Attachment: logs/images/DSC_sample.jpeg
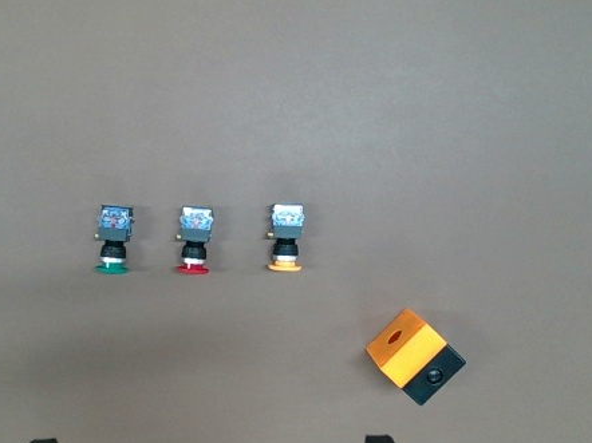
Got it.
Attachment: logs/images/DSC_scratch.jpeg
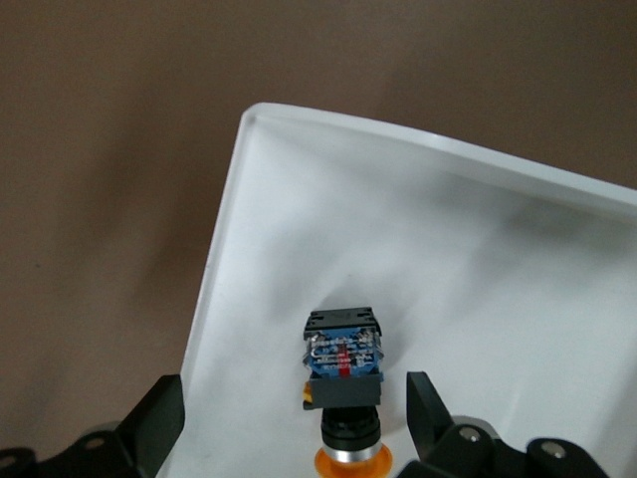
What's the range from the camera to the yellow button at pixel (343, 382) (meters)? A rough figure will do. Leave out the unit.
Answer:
0.20
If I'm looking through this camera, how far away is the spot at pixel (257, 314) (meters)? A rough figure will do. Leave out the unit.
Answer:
0.25
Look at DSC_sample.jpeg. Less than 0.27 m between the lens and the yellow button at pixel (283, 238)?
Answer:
No.
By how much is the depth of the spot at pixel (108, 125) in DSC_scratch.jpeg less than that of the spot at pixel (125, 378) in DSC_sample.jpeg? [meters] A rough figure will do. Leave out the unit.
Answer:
0.23
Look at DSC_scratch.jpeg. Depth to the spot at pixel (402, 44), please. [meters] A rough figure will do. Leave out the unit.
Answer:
0.37
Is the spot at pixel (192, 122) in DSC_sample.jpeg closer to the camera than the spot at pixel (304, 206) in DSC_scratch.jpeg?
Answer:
No.
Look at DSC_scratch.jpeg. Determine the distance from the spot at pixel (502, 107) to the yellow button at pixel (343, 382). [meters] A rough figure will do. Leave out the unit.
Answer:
0.32
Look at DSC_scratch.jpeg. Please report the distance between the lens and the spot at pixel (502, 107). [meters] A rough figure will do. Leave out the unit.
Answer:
0.38
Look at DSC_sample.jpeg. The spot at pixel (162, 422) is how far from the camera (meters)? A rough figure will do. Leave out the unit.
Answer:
0.63
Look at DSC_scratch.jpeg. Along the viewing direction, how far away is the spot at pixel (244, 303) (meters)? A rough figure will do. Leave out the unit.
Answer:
0.25
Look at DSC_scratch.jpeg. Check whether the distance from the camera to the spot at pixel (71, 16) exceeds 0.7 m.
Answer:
No.
